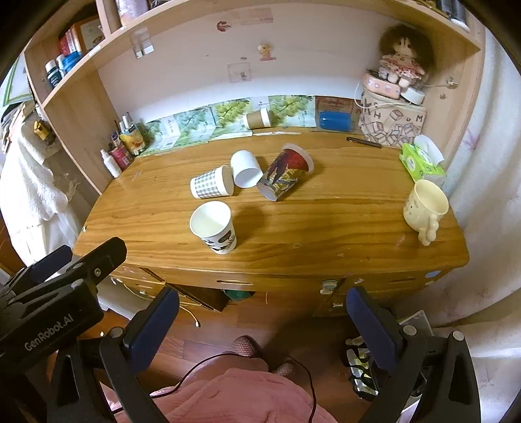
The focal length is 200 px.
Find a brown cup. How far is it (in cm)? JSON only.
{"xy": [293, 163], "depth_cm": 39.9}
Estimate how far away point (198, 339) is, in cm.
95.0
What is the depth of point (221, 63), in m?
0.46
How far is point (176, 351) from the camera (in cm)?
91.5
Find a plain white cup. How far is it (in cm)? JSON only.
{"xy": [246, 170], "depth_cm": 43.2}
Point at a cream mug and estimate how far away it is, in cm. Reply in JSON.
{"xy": [426, 206], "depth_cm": 28.7}
